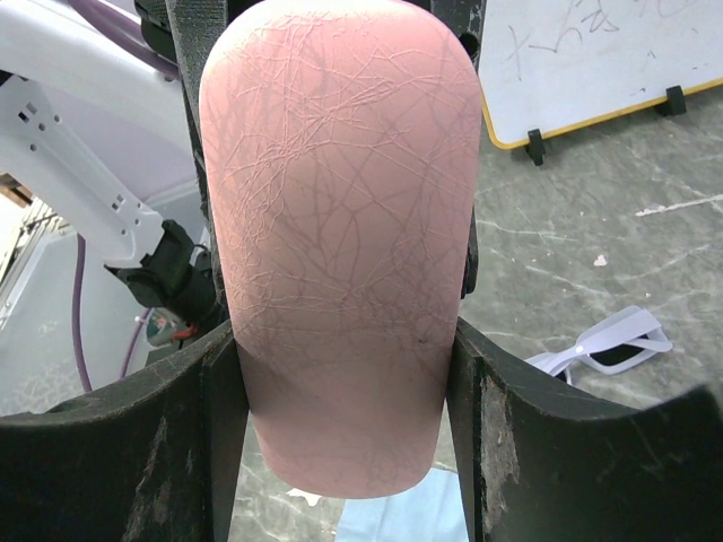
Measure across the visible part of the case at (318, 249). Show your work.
Physical size ≈ 6.0 cm
Opposite edges: (219, 249), (467, 249)
Apparent size = 467 − 219 = 248 px
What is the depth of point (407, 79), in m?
0.09
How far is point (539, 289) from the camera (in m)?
0.44
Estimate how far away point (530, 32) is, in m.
0.52
